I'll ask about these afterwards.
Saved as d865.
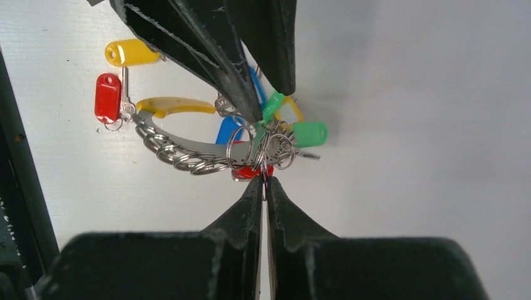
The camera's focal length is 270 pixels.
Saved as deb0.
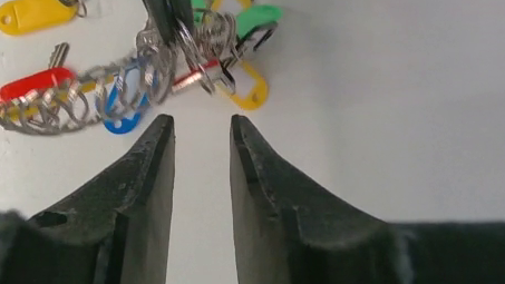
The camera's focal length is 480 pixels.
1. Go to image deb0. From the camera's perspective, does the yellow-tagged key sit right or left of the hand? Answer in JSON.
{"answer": "left"}
